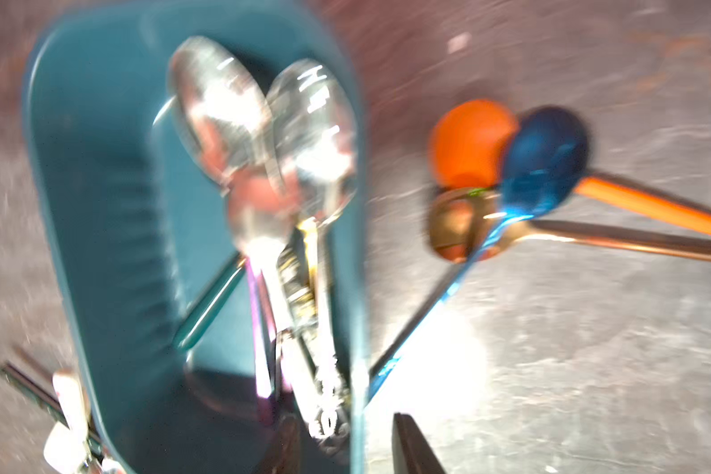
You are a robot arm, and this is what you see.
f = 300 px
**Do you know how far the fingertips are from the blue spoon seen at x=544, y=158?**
Around 14.6 centimeters, I'd say.

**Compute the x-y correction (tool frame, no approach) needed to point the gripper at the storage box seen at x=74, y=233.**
Needs 14.6 centimeters left and 2.9 centimeters up to point at the storage box seen at x=74, y=233.

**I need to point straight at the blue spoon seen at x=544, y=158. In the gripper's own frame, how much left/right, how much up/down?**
The alignment correction needed for the blue spoon seen at x=544, y=158 in gripper coordinates is 9.5 centimeters right and 6.5 centimeters up.

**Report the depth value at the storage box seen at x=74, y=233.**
Maybe 16.0 centimeters.

